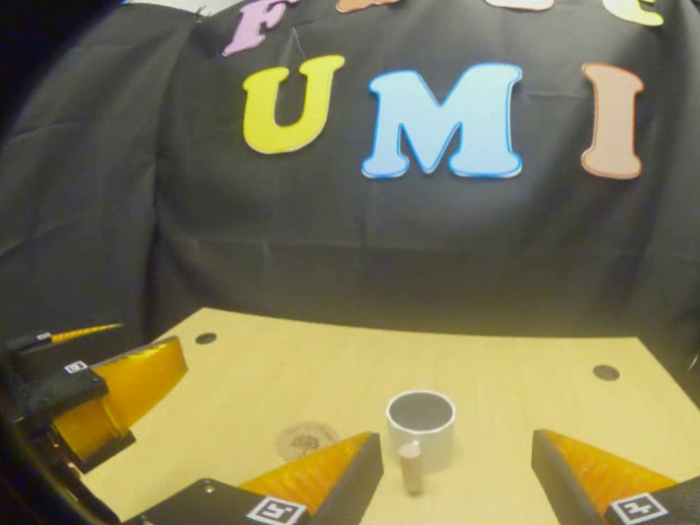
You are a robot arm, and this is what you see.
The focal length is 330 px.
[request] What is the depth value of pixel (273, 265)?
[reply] 881 millimetres
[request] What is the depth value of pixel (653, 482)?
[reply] 44 millimetres
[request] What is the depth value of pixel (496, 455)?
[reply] 315 millimetres
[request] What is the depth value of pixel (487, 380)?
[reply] 483 millimetres
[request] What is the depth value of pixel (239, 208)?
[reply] 881 millimetres
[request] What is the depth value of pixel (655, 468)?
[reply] 188 millimetres
